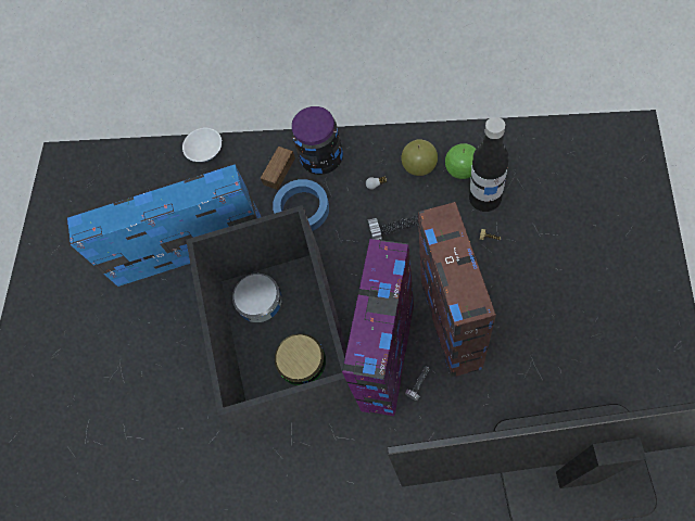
The z-distance from the camera to the block at [278, 167] is 1.308 m.
In the comparison between the monitor at [592, 453] and the bowl at [202, 144], the closer to the camera is the monitor.
The range from the camera to the can at [300, 359] is 1.134 m.
Out of the surface at [207, 259] and the surface at [649, 503], closest to the camera is the surface at [649, 503].
Seen from the camera, of the surface at [269, 373] and the surface at [172, 172] the further one is the surface at [172, 172].
The surface at [340, 407] lies at roughly 1.126 m from the camera.
